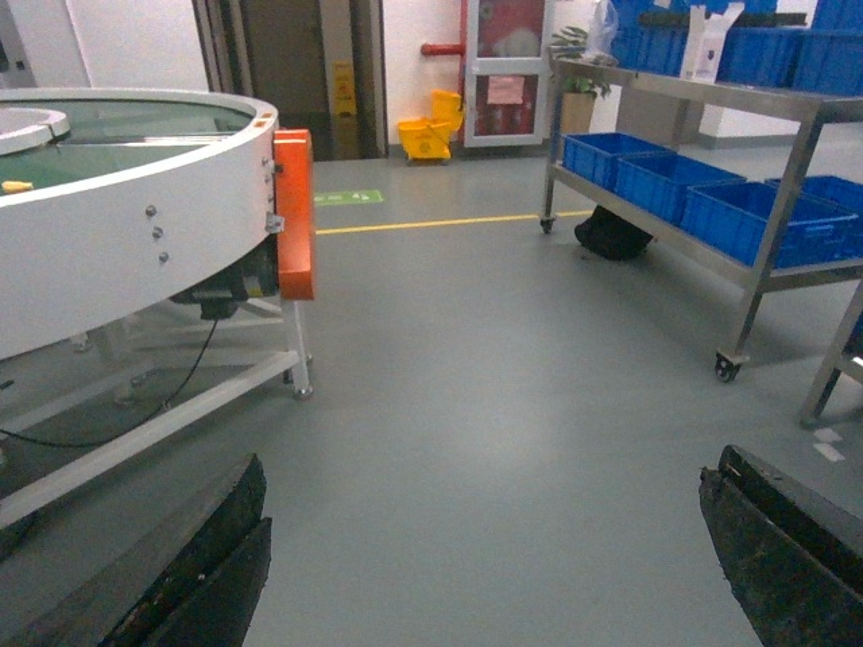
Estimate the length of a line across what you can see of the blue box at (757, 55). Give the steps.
True size ≈ 24.8 cm
Endpoints: (723, 53), (795, 58)
Size in pixels = sqrt((795 - 723)^2 + (58 - 53)^2) = 72 px
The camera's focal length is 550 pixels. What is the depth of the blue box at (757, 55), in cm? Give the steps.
Distance from the camera = focal length * true size / size in pixels = 550 * 24.8 / 72 = 189.4 cm
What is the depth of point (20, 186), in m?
0.987
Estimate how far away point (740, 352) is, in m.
1.830
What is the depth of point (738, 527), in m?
0.106
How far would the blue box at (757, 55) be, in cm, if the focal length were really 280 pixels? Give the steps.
Distance from the camera = focal length * true size / size in pixels = 280 * 24.8 / 72 = 96.4 cm
